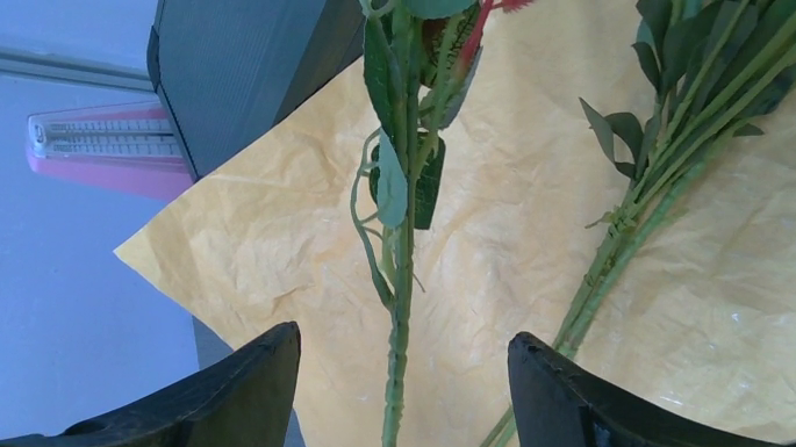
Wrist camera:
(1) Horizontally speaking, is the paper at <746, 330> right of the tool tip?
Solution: Yes
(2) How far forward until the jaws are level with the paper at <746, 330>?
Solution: Still 3.4 centimeters.
